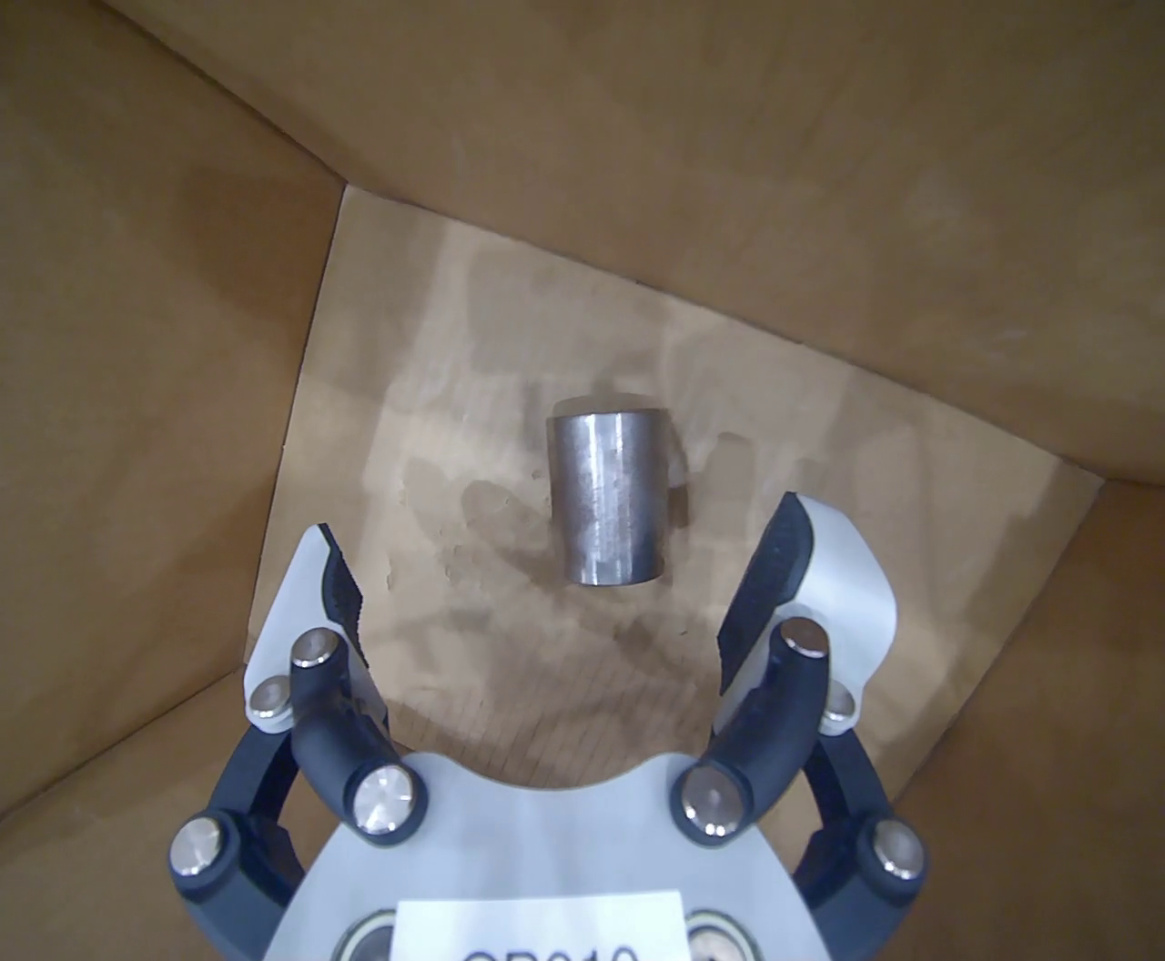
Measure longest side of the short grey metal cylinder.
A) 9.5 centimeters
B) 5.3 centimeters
B
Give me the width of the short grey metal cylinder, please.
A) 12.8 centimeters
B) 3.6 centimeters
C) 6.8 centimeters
B
